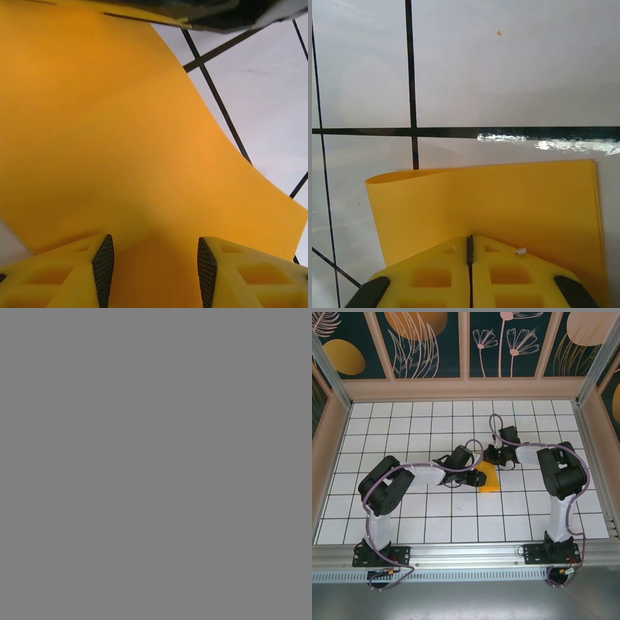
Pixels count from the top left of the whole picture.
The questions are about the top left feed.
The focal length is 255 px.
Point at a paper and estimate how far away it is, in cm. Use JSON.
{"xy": [108, 128], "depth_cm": 9.9}
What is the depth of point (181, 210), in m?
0.114
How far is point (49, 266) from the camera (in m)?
0.070
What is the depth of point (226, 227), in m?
0.127
